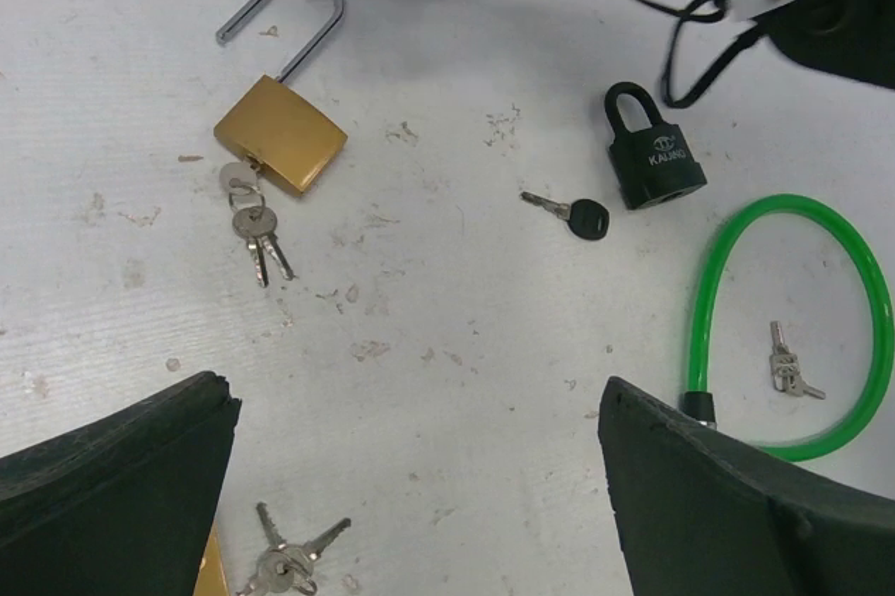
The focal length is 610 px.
Is the black padlock seen at (x=658, y=171) narrow enough to fit in a gripper that opens to 8.1 cm? Yes
From the viewpoint of the camera, is the small key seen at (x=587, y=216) to the right or left of the brass padlock seen at (x=275, y=132)? Right
Could you work out how the brass padlock seen at (x=275, y=132) must move to reach the black padlock seen at (x=658, y=171), in terms of the camera's left/right, up/down and forward/back? Right 23 cm, down 0 cm, forward 7 cm
